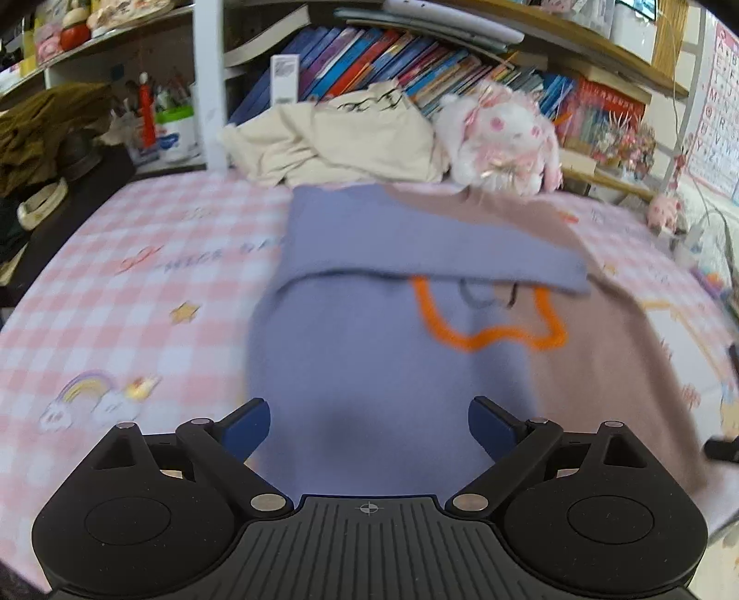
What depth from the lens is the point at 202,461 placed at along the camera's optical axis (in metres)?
0.072

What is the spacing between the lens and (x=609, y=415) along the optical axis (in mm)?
209

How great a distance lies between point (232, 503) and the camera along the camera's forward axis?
61mm

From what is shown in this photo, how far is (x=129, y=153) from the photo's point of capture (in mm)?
462

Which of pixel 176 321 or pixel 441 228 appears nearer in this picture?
pixel 176 321

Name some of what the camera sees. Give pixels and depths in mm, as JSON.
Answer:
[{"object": "pink checked tablecloth", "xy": [138, 285], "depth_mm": 279}, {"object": "knit sweater", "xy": [370, 351], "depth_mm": 238}, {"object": "white-pink plush rabbit", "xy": [503, 138], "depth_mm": 419}]

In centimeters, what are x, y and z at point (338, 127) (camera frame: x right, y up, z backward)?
(-4.7, 28.5, -45.4)

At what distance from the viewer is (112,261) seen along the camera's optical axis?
0.305 meters

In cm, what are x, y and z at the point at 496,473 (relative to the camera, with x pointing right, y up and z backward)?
(2.9, -3.5, -7.0)

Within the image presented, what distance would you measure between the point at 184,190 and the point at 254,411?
446 mm

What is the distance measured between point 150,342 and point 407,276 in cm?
22.0

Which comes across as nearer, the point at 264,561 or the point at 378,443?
the point at 264,561

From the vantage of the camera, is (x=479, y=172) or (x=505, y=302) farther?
(x=479, y=172)

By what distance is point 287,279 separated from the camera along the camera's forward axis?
0.276 m

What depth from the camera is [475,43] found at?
40.0cm

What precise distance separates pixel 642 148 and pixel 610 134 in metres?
0.094

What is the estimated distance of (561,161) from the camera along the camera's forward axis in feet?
1.758

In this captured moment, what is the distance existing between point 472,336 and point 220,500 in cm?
22.2
